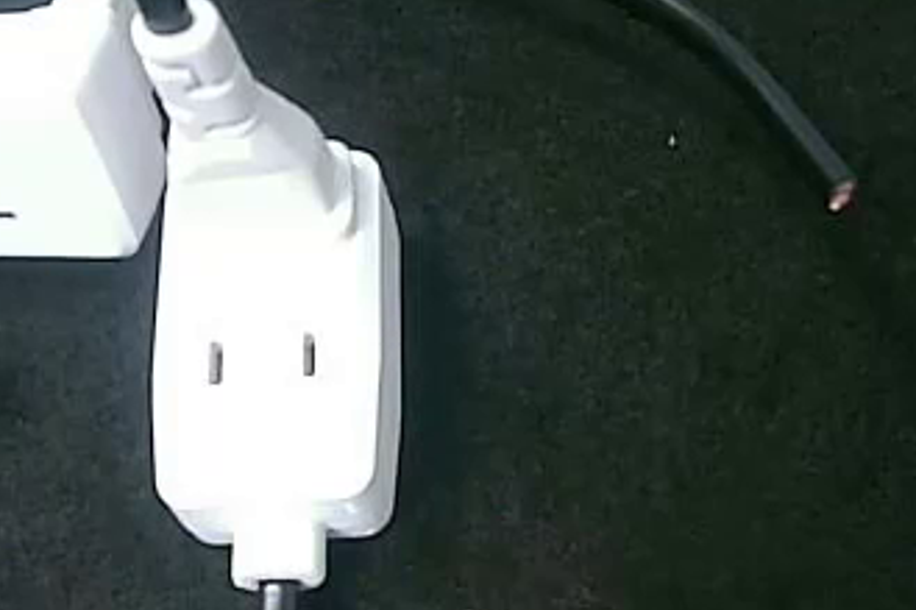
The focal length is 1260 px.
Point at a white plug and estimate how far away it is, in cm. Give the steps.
Location: (279, 246)
Edges: (264, 87), (287, 576)
Size in the image = sqrt((287 - 264)^2 + (576 - 87)^2) = 490 px
Real size: about 5.9 cm
Depth = focal length * real size / size in the image = 1260 * 5.9 / 490 = 15.2 cm
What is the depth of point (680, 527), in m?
0.167
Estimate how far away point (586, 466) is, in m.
0.172
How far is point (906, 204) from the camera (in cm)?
17.9
